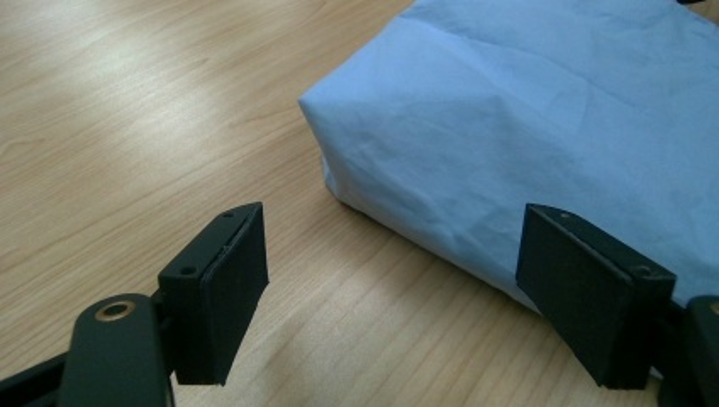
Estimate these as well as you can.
Is the camera more than 33 cm away from the point at column 94, row 99?
A) Yes B) No
Answer:
B
If I drew a straight line from the point at column 124, row 38 to the point at column 629, row 51, how long would it be?
A) 17.8 cm B) 27.3 cm C) 41.9 cm
Answer:
B
Pick the nearer of the point at column 190, row 348 and the point at column 529, row 253.
A) the point at column 190, row 348 B) the point at column 529, row 253
Answer:
A
Work out how far the point at column 629, row 51 is from the camera's viewpoint.
A) 16.0 cm B) 30.8 cm
Answer:
A
